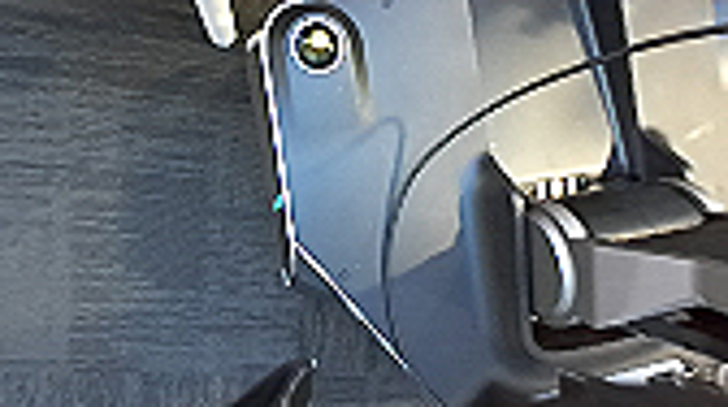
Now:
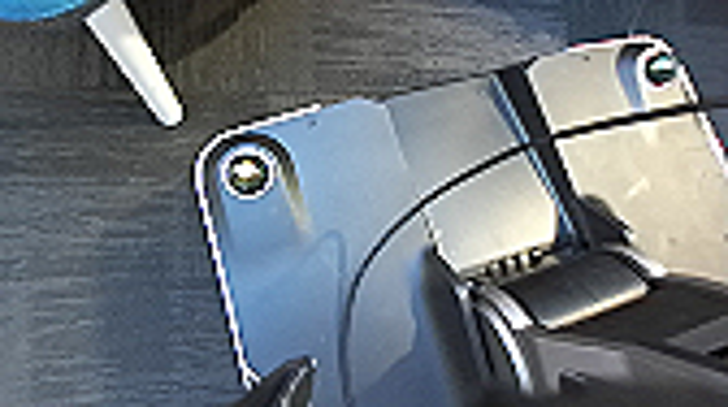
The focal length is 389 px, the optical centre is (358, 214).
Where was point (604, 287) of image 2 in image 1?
[661, 214]
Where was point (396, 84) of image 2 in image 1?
out of view
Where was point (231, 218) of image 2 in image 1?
[295, 93]
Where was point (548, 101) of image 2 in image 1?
[633, 21]
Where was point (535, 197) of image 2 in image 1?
[594, 122]
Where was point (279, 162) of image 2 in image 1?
[349, 39]
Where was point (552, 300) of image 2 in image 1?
[608, 218]
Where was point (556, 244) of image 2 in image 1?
[606, 174]
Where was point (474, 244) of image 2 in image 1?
[526, 160]
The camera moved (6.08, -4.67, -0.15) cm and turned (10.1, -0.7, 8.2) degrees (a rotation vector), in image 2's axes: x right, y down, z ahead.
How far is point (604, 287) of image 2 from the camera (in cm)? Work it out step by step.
In image 1: (661, 214)
Lens distortion: small
Without the rotation = (661, 214) rotated by (-10.1, 0.7, -8.2) degrees = (672, 239)
Disparity in x = 672 - 604 = 68 px
Pixels from centre = 672 - 358 = 314 px
Depth = (focal length · move right - pixels from centre · move ahead) / disparity = (389 · 6.08 - 314 · (-0.15)) / 68 = (2365.12 - (-47.1)) / 68 = 2412.22 / 68 = 35.5 cm
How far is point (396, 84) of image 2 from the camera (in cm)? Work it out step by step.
In image 1: out of view, so can't triangulate
Depth ≈ 73.0 cm
